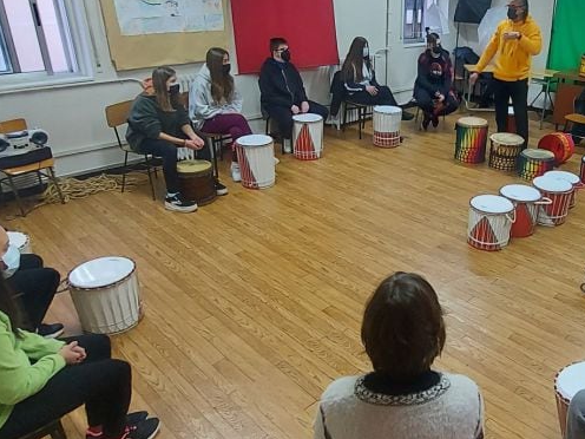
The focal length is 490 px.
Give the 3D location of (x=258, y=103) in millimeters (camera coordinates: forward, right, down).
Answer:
(6053, -331, -1384)

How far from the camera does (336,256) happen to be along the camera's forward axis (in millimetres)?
3732

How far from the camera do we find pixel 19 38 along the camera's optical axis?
4912 millimetres

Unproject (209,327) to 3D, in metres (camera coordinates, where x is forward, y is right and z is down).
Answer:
(3.13, -0.44, 0.63)

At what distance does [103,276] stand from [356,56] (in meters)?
4.53

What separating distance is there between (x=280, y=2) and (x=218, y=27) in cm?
84

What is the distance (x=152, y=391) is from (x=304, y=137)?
343 centimetres

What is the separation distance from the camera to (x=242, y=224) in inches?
170

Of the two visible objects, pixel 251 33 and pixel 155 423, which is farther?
pixel 251 33

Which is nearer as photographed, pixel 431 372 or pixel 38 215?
pixel 431 372

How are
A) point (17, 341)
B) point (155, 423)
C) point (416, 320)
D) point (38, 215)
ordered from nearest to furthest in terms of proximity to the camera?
1. point (416, 320)
2. point (17, 341)
3. point (155, 423)
4. point (38, 215)

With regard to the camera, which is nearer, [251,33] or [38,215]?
[38,215]

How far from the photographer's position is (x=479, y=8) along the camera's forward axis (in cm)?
737

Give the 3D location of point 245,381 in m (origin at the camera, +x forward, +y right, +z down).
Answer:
(2.70, -0.20, 0.83)

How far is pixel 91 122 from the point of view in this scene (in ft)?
17.1

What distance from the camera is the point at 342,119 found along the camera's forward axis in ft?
21.7

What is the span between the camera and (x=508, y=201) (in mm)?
3563

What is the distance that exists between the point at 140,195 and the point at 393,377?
4258mm

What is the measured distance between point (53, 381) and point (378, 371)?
4.74 feet

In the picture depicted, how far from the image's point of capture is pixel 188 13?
531cm

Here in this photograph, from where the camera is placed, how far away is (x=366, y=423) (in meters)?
1.09

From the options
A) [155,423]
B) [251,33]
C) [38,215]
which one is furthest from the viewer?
[251,33]

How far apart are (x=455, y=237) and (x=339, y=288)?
115 centimetres
